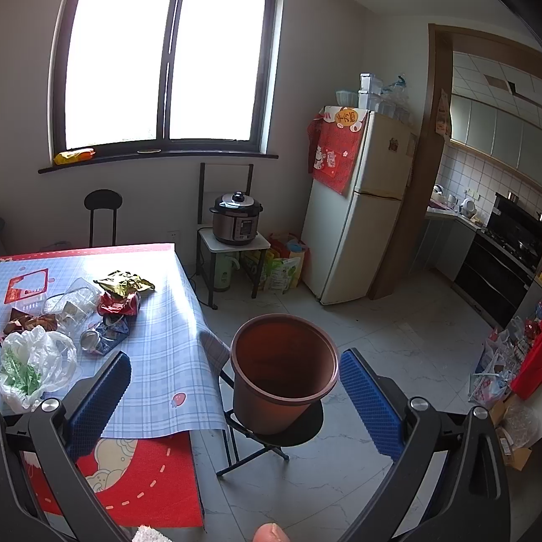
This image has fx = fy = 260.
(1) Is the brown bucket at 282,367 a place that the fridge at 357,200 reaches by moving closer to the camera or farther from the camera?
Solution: closer
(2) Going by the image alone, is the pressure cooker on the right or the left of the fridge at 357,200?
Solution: left
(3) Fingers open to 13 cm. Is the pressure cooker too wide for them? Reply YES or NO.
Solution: YES
